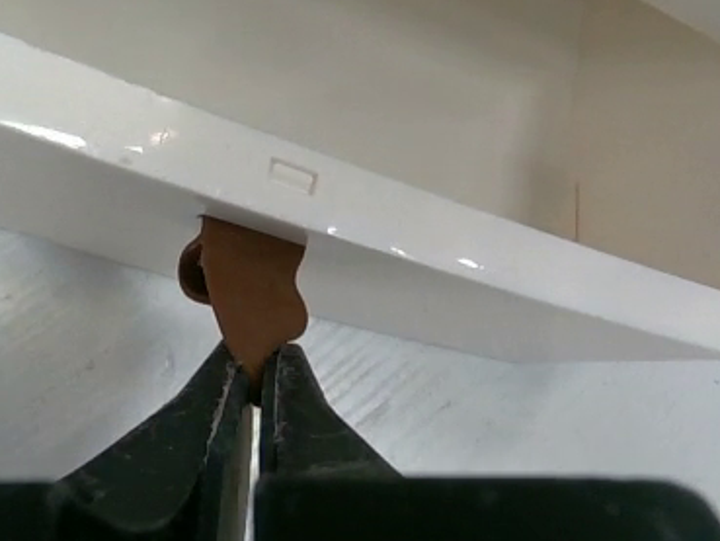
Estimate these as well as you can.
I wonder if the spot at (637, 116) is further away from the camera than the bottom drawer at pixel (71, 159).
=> yes
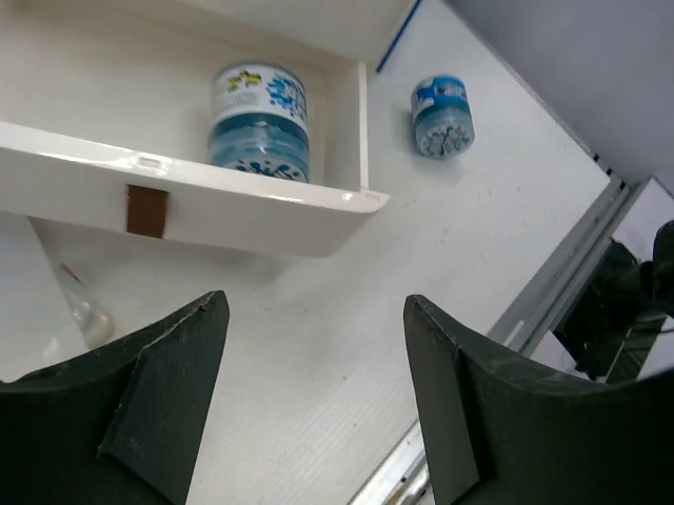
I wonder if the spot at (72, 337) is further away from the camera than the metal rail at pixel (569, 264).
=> no
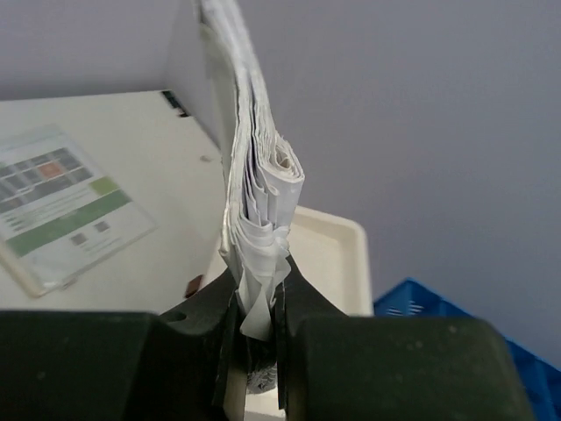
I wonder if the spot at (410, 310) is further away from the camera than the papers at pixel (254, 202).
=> yes
